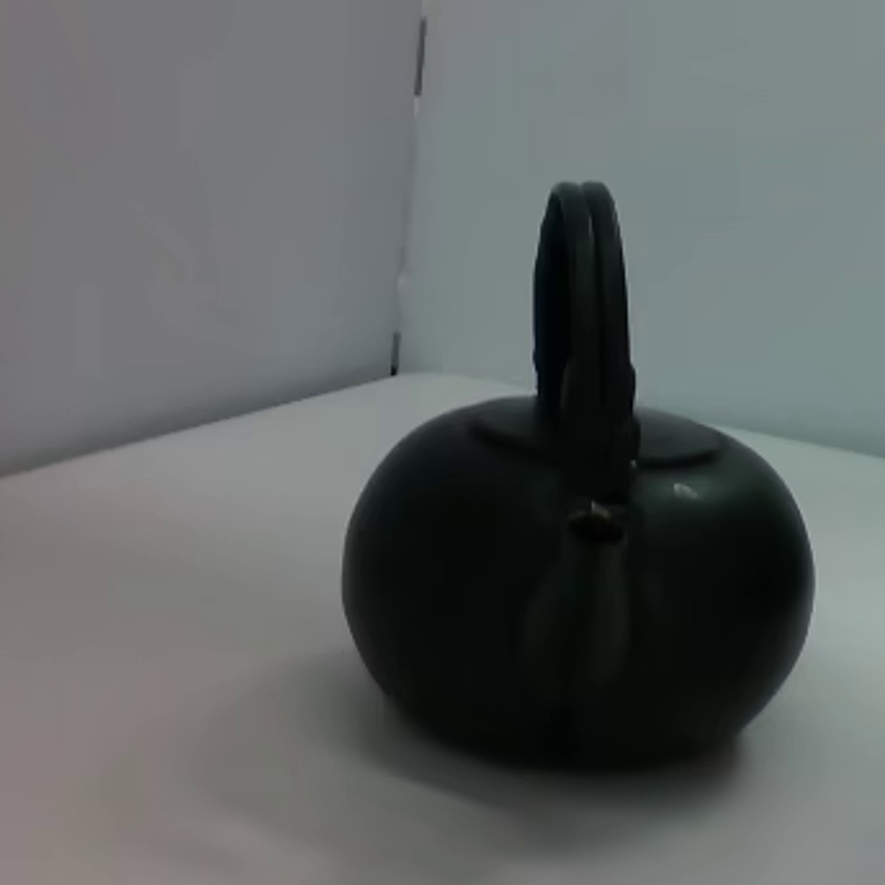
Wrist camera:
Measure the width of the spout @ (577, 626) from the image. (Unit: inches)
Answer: Roughly 0.9 in.
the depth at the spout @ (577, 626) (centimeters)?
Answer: Depth: 38.2 cm.
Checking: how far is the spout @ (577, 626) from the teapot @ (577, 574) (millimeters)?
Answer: My estimate is 15 mm.
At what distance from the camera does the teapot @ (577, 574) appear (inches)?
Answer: Approximately 14.8 in.
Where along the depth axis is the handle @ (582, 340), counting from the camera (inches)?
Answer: Somewhere near 15.4 in.
